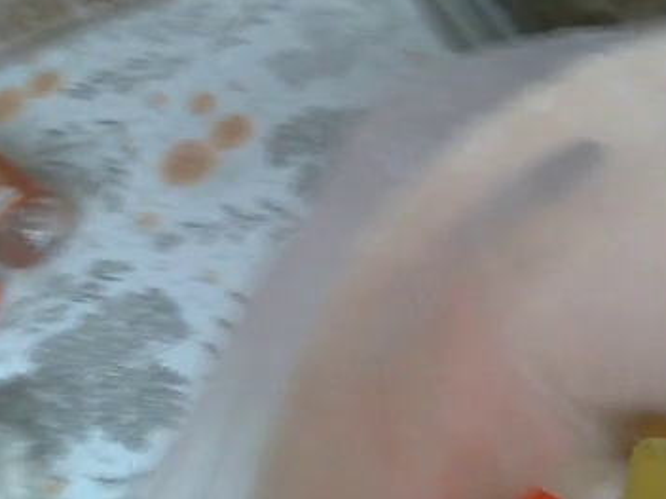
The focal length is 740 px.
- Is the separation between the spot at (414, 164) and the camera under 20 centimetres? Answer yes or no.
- yes
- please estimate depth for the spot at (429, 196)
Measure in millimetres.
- 168 millimetres
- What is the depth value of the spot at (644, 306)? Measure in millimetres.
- 269 millimetres
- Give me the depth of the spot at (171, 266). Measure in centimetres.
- 50.0 centimetres
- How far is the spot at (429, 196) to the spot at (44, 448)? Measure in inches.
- 14.7 inches
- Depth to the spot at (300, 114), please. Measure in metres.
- 0.544 metres
